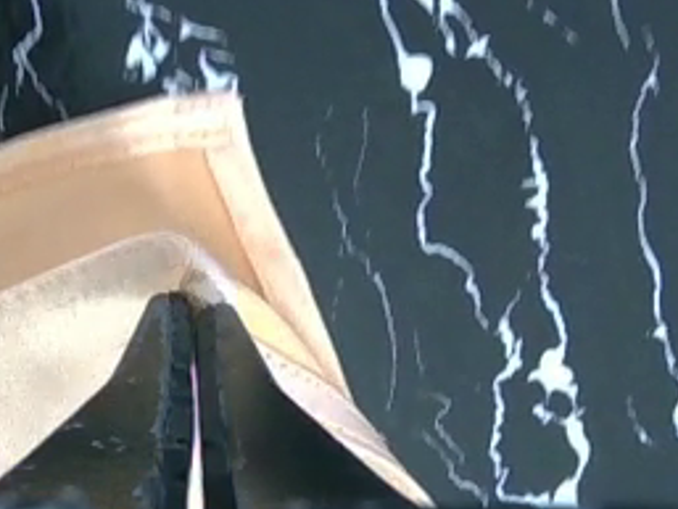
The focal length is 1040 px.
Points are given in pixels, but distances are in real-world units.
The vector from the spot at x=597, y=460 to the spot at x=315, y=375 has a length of 7.2 centimeters.
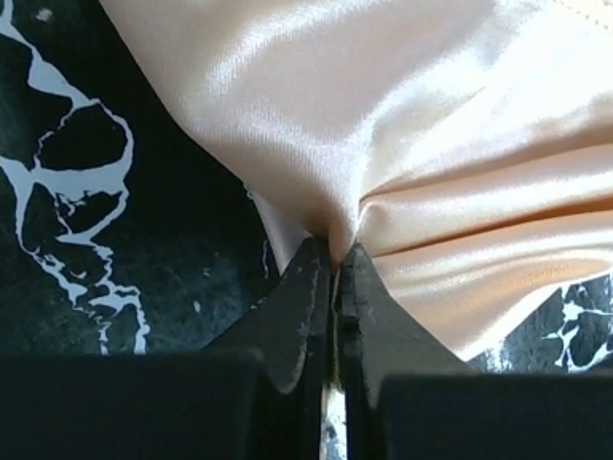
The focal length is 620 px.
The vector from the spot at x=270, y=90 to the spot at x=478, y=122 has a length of 5.1 centimeters.
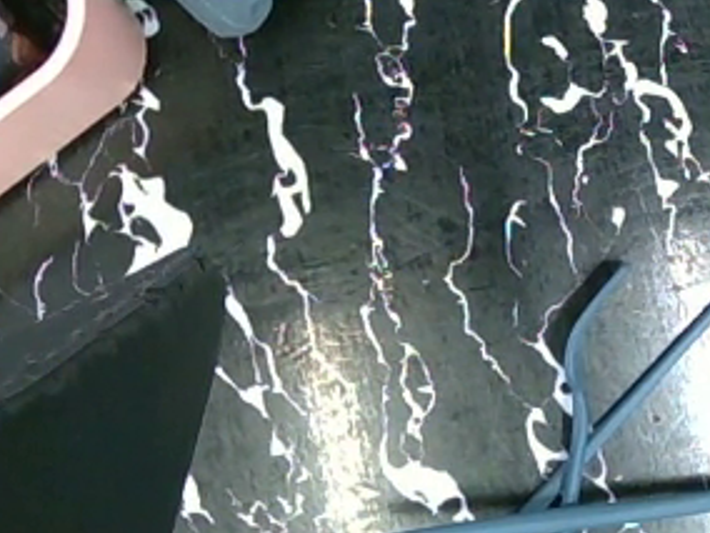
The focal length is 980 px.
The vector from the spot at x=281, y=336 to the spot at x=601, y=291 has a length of 12.0 centimeters.
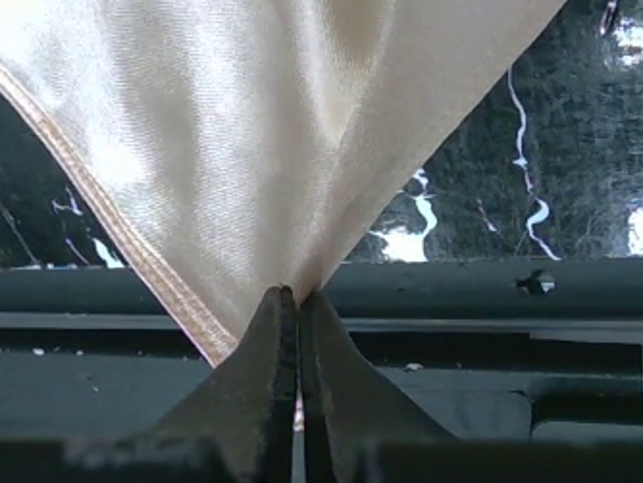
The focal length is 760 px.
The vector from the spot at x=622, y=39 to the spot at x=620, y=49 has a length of 0.2 centimeters.
